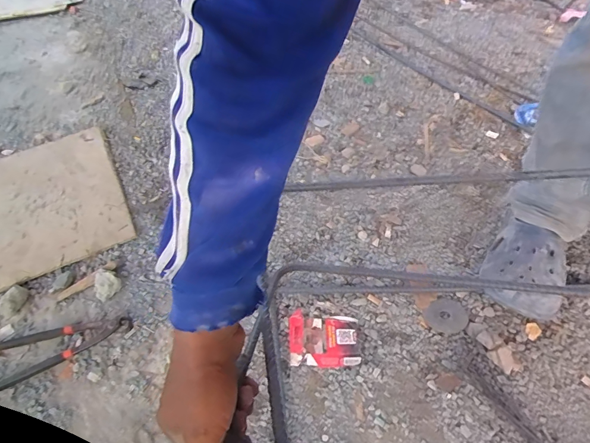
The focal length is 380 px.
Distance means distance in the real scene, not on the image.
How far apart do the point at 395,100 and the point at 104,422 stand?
0.936 m

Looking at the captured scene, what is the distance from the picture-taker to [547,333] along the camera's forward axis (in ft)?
2.062

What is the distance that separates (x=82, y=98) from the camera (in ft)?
3.430

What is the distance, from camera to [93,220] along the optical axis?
747mm

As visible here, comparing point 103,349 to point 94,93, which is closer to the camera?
point 103,349

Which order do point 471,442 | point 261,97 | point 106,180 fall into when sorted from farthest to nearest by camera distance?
point 106,180
point 471,442
point 261,97

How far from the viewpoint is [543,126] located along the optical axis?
1.795 ft

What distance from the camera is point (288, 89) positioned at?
244 millimetres

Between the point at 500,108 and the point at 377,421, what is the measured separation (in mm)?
802

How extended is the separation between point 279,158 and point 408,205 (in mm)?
585

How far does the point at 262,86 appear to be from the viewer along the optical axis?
235mm

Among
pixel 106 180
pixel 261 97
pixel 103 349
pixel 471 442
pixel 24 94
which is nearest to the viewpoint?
pixel 261 97

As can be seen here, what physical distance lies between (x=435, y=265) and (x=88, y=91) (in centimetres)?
103.8

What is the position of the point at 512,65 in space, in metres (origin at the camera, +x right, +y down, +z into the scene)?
(0.587, -0.424, 1.082)

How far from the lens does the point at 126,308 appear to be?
0.649 meters

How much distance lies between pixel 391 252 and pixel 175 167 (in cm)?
53.8

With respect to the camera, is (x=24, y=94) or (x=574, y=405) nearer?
(x=574, y=405)

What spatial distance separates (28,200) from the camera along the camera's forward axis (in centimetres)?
76.7

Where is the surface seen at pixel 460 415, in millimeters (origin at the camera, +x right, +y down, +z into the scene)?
(232, 274, 558)

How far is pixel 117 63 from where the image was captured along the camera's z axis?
47.63 inches

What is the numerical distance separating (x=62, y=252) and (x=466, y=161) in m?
0.856

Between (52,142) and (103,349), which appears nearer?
(103,349)

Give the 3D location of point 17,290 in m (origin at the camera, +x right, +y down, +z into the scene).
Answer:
(-0.480, 0.120, 0.629)
